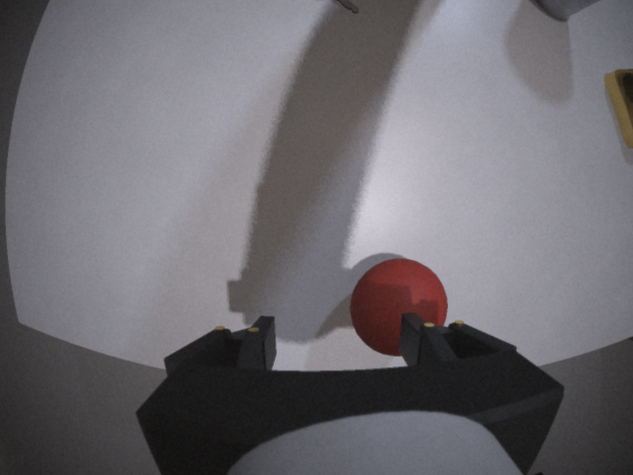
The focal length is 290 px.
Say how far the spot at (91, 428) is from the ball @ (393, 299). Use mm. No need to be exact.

2478mm

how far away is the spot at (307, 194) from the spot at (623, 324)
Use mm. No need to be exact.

433mm

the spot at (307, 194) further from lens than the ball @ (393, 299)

yes

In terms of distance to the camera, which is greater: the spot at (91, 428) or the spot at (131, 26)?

the spot at (91, 428)

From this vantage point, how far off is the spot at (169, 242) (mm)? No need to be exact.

223mm

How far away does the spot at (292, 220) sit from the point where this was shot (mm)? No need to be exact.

217mm

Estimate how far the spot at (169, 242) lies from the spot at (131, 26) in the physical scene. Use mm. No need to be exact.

243mm

